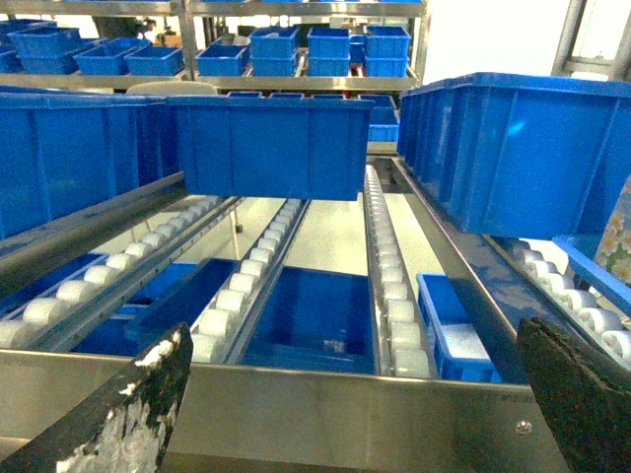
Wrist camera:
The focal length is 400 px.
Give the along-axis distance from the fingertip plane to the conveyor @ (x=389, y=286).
The gripper's remaining advance to be level with the conveyor @ (x=389, y=286) is 9.1 in.
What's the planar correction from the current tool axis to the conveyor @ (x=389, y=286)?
To line the gripper up with the conveyor @ (x=389, y=286) in its own frame, it should move 2.1 in right and 6.1 in down.
